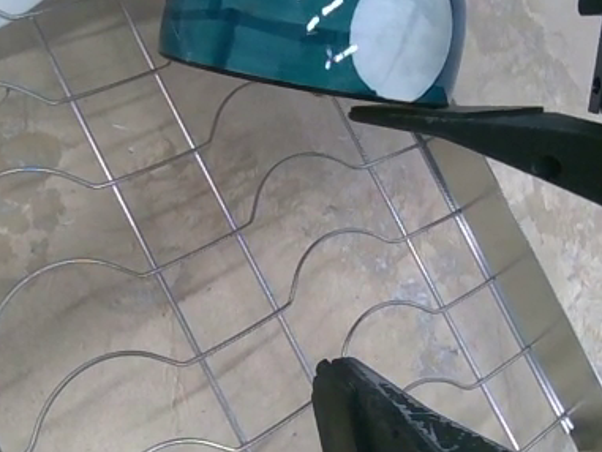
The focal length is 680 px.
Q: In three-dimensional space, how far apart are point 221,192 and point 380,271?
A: About 101 millimetres.
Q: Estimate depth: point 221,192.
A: About 340 millimetres.
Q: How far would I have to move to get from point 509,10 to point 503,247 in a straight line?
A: About 184 millimetres.
